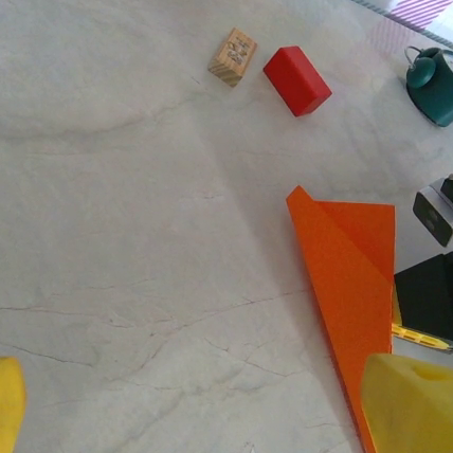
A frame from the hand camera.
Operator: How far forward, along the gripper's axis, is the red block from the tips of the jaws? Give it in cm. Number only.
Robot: 33.8
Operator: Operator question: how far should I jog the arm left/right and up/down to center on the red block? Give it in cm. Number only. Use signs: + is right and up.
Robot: [+9.4, +2.9]
